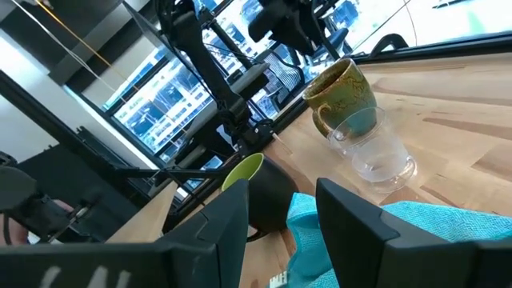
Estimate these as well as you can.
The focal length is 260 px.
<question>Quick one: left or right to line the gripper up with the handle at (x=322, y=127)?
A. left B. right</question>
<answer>B</answer>
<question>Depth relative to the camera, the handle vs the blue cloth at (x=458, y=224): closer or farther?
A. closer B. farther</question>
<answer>B</answer>
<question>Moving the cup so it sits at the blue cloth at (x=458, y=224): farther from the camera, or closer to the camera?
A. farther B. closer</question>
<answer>B</answer>
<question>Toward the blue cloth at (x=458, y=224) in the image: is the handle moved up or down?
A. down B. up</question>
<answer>A</answer>
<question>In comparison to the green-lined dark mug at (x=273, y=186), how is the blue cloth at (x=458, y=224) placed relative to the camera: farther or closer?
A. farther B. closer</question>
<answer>B</answer>
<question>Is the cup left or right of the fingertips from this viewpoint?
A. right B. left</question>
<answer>A</answer>
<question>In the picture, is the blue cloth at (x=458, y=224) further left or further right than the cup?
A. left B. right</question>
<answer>B</answer>
